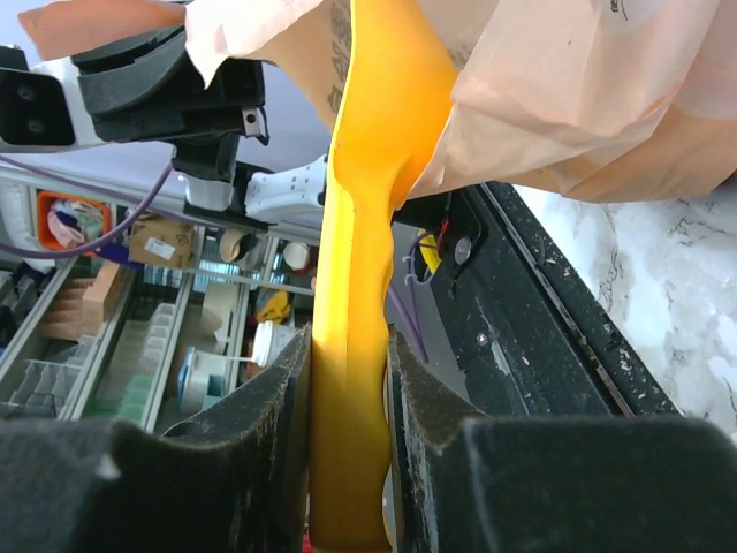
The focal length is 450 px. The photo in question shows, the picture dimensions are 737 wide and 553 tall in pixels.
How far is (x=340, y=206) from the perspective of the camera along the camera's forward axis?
0.142m

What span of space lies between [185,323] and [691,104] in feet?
9.070

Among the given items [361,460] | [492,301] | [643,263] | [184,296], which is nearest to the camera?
[361,460]

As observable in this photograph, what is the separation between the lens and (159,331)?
2453 mm

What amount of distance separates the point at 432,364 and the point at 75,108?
39.0cm

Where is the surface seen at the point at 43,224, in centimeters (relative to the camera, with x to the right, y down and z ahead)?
(-170.8, -28.5, 232.4)

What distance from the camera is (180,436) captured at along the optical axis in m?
0.069

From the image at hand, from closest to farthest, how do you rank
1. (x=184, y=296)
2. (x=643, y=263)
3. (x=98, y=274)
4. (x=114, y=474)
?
(x=114, y=474) < (x=643, y=263) < (x=98, y=274) < (x=184, y=296)

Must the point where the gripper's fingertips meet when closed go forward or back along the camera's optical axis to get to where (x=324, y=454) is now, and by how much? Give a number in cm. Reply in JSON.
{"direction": "back", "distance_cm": 3.7}

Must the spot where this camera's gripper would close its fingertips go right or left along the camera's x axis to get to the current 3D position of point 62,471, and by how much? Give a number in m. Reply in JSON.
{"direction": "left", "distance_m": 0.016}

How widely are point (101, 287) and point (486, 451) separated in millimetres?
2668

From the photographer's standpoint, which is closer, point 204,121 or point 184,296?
point 204,121

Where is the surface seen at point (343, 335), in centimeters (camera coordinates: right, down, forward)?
(-0.8, 1.6, 12.5)

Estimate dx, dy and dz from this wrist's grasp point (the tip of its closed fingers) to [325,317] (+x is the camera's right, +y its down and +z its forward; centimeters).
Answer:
(-0.7, -0.9, -1.9)

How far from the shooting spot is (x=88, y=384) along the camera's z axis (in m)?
2.038

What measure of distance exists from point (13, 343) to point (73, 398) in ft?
1.328

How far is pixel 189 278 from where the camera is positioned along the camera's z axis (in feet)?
9.092

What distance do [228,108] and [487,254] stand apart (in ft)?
0.880

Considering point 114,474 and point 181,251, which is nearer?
point 114,474

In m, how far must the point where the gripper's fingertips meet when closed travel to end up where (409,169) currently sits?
0.059

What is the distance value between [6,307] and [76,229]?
51.1 centimetres

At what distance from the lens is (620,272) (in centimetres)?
28.8

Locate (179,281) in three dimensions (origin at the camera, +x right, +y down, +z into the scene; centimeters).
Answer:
(-118.8, 1.7, 278.2)

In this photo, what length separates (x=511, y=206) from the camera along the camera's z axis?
42.1 cm

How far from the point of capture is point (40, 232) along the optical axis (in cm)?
236.1

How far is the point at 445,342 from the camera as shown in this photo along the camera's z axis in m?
0.483

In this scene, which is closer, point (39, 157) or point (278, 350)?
point (39, 157)
